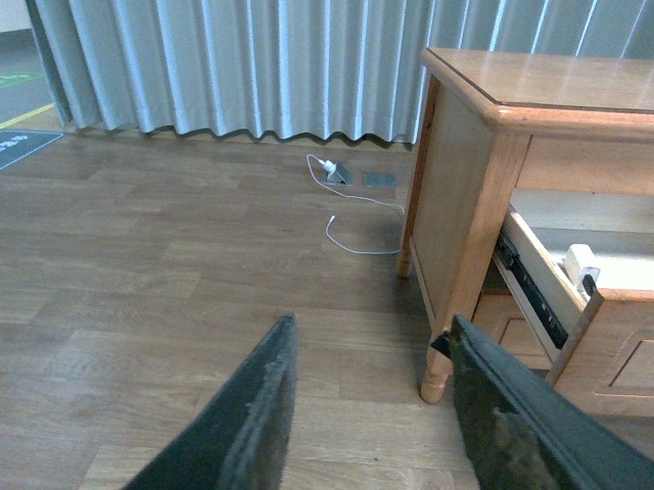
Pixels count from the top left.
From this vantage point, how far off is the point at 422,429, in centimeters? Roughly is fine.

66 centimeters

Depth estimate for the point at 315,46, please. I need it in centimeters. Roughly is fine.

158 centimeters

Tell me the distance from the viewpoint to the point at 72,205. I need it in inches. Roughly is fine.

49 inches

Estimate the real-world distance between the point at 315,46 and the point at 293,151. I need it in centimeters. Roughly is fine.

41 centimeters

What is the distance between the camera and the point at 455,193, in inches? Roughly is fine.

22 inches

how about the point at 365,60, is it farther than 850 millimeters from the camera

Yes

